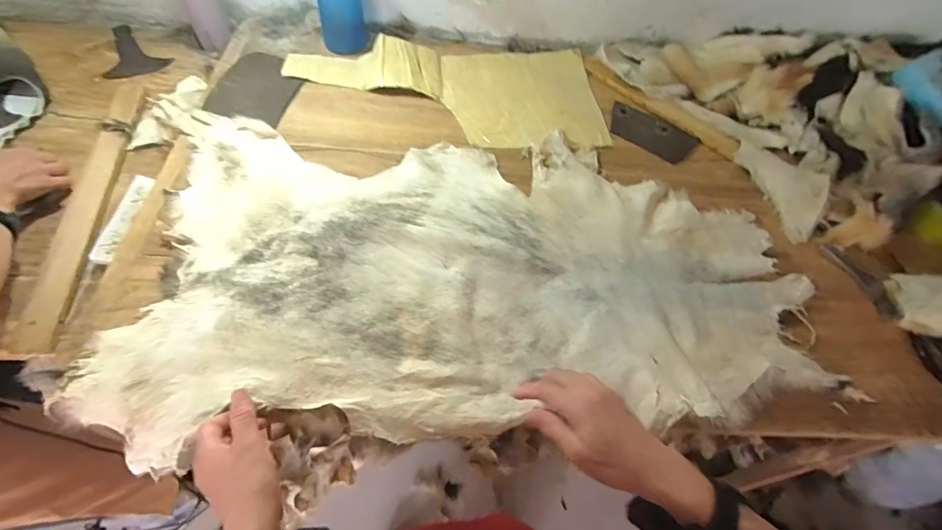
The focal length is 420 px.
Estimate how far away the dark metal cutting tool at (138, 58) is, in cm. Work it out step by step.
Edge pixels: (102, 75), (173, 58)
True span across the view ≈ 14.2 cm
Apparent span = √((173 − 102)² + (75 − 58)²) = 73 px
Depth = focal length × true span ÷ apparent span = 420 × 14.2 ÷ 73 = 81.7 cm
